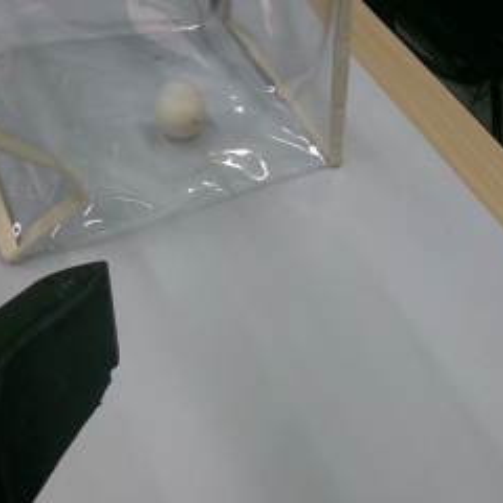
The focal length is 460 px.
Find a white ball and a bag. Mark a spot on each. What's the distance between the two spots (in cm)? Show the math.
White ball: at (181, 116), depth ~ 35.4 cm
Bag: at (61, 80), depth ~ 36.6 cm
Difference in the image plane ~ 10.6 cm
Depth difference = 36.6 - 35.4 = 1.2 cm
Straight-line distance = sqrt(difference in the image plane**2 + depth difference**2) = sqrt(10.6**2 + 1.2**2) = 10.7 cm
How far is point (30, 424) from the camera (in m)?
0.061
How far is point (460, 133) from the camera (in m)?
0.450
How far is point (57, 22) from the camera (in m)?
0.401
